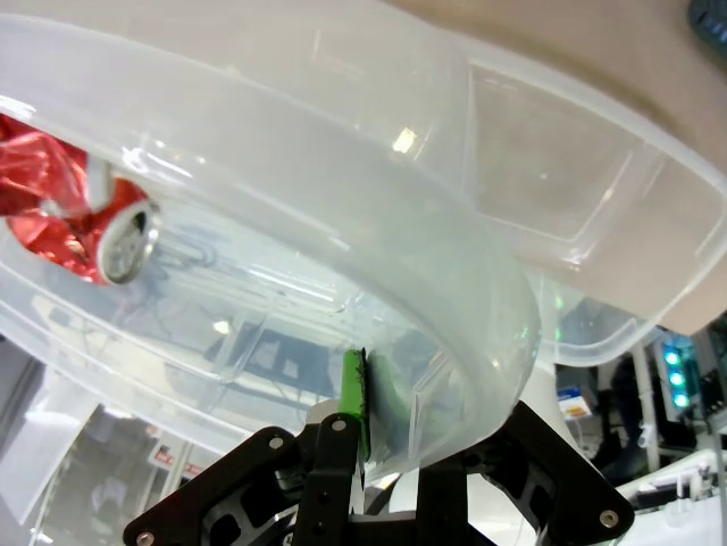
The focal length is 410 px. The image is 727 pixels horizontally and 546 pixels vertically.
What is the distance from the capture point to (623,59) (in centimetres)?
22.4

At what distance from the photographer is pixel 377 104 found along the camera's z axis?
275mm

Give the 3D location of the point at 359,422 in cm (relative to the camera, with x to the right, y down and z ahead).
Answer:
(-0.3, 4.0, 11.2)

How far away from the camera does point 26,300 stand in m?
0.21

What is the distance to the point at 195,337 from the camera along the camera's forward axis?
22.4 cm

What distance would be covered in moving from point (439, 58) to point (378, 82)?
4.6 cm

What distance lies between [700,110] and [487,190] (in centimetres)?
20.0

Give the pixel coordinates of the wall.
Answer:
[342, 149]

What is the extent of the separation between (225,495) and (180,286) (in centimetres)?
16.9

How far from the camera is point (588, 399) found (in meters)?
1.43

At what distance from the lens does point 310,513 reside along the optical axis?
80mm

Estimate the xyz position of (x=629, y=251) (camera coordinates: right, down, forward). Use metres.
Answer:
(0.255, -0.028, 0.347)

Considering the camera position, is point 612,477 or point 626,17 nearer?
point 626,17

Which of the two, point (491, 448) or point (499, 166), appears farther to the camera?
point (499, 166)

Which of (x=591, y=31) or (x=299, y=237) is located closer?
(x=299, y=237)

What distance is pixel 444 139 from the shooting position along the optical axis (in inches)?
11.46

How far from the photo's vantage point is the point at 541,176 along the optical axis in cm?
31.3
